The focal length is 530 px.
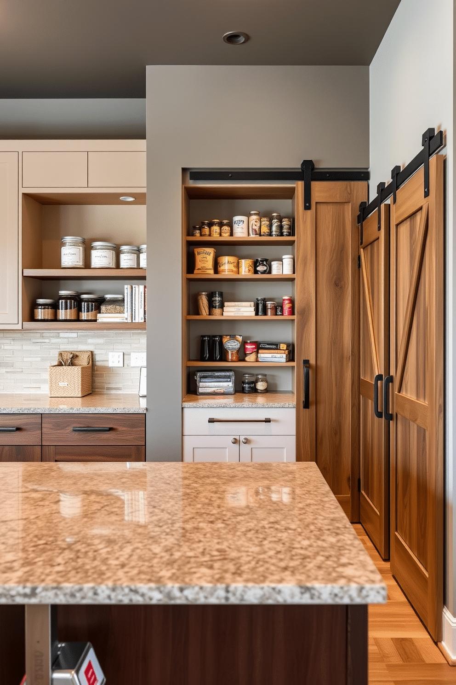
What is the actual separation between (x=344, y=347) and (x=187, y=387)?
1081 mm

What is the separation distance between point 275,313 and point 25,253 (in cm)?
167

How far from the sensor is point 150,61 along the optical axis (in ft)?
10.5

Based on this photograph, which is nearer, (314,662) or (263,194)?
(314,662)

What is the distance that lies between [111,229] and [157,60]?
1134 millimetres

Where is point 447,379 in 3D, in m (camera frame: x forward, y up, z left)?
(2.02, -0.14, -0.84)

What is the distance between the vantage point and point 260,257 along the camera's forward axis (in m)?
3.63

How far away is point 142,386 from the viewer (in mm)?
3314

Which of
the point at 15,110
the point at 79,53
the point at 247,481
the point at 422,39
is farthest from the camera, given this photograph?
the point at 15,110

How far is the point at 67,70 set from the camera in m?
3.29

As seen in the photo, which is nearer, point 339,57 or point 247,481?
point 247,481

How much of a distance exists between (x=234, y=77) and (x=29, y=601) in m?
3.17

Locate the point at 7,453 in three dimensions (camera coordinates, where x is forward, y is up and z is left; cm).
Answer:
(306, -64, 128)

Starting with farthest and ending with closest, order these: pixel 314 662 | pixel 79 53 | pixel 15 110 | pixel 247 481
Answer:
pixel 15 110 > pixel 79 53 > pixel 247 481 > pixel 314 662

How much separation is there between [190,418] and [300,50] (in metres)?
2.26

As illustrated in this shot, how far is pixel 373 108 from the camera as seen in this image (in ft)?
10.4

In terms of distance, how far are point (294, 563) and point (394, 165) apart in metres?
2.37

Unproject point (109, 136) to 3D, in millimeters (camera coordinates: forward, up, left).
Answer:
(3742, 1465, 846)

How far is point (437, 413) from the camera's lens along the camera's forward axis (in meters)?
2.02

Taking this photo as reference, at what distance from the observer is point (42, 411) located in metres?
3.04

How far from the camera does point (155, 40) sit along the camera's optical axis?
2955 millimetres

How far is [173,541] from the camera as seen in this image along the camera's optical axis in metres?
1.01

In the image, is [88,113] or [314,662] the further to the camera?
[88,113]
